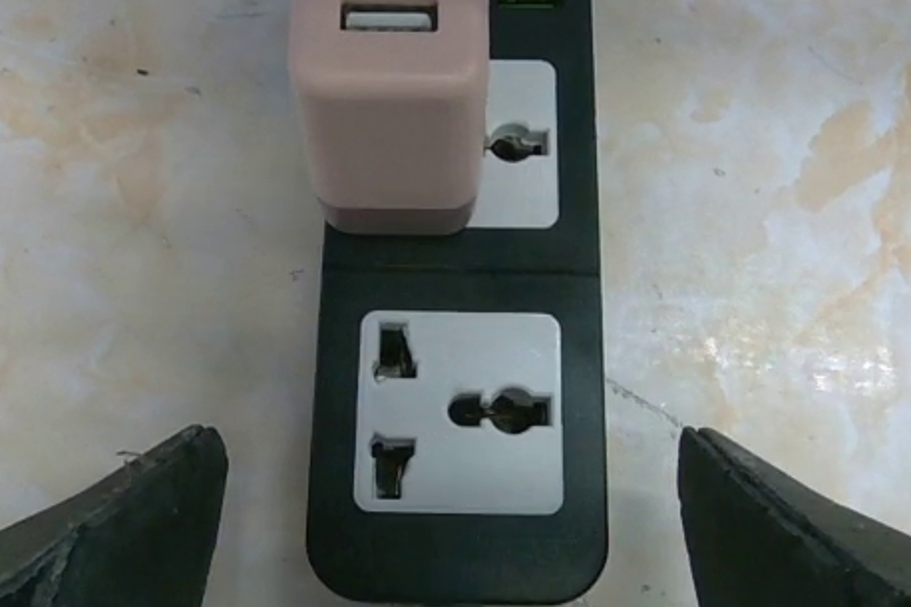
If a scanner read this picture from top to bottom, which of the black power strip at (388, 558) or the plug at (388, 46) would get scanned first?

the plug

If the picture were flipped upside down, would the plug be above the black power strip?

no

